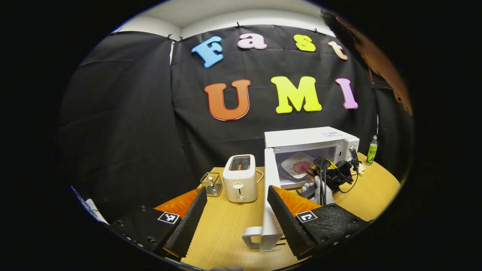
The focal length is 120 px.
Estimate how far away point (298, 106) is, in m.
0.716
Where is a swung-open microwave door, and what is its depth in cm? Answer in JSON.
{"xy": [272, 173], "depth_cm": 24.5}
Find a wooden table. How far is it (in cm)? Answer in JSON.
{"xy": [226, 226], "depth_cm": 30.2}
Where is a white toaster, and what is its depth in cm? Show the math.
Location: (240, 177)
Endpoints: (223, 180), (256, 177)
Apparent span = √((256 − 223)² + (180 − 177)²) = 33 px
Physical span ≈ 11.5 cm
Distance from the camera = focal length × physical span / apparent span = 120 × 11.5 / 33 = 41.8 cm
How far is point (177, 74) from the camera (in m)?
0.709
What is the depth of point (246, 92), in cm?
73.0
